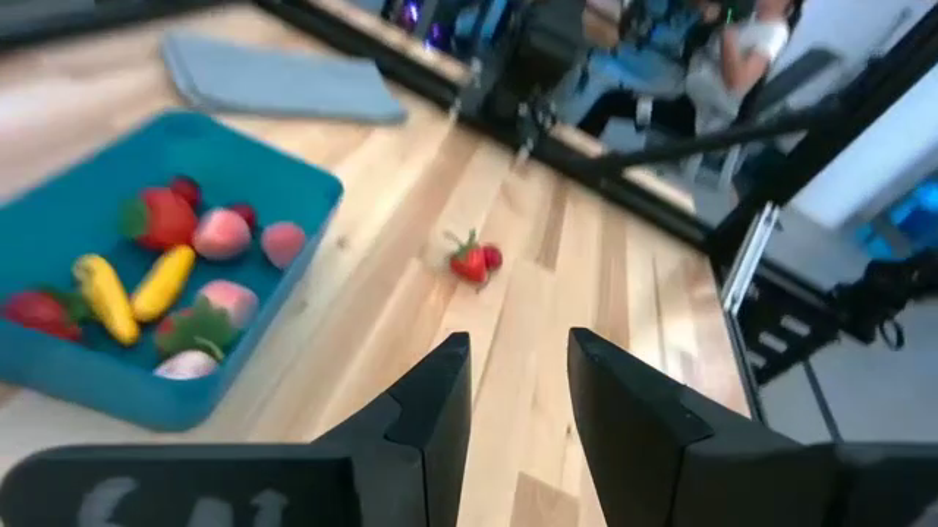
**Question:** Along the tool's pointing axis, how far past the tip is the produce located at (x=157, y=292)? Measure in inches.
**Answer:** The produce located at (x=157, y=292) is 6.2 in ahead.

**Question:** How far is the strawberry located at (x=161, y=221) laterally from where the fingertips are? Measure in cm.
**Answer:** That's 20.7 cm to the left.

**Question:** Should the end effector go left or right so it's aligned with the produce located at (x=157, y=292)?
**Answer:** The answer is left.

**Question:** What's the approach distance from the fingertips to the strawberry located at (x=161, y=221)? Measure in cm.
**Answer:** Around 19.0 cm forward.

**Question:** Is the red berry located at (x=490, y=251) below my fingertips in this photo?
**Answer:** No.

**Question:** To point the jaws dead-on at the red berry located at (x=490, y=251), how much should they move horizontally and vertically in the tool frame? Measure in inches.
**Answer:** Shift 0.1 in to the right and 3.2 in down.

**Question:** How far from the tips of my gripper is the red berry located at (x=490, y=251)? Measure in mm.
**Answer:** Estimated at 333 mm.

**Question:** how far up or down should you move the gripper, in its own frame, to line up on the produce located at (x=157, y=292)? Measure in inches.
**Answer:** The up/down move of the end effector in its own frame that lines it up with the produce located at (x=157, y=292) is 2.1 in down.

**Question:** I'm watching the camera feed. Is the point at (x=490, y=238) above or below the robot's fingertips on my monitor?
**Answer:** In the picture, the point at (x=490, y=238) is above the robot's fingertips.

